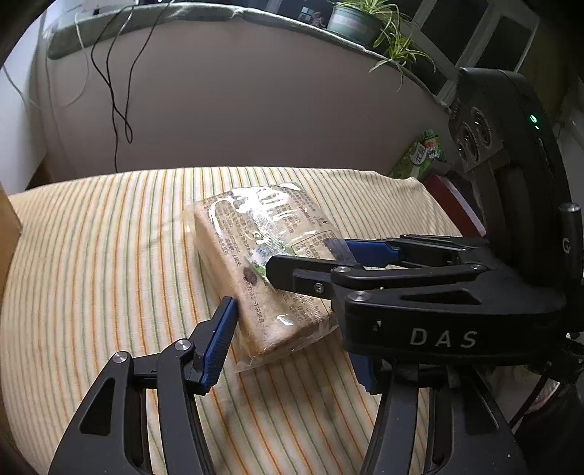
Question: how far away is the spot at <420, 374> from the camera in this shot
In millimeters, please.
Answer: approx. 59 mm

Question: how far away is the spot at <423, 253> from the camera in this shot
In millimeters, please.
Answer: approx. 123 mm

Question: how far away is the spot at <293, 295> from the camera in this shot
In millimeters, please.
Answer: approx. 125 mm

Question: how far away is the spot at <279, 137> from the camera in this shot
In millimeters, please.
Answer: approx. 540 mm

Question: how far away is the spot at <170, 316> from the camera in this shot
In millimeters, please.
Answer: approx. 125 mm

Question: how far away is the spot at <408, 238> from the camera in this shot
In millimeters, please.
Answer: approx. 144 mm

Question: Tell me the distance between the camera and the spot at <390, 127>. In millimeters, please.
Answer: approx. 613 mm

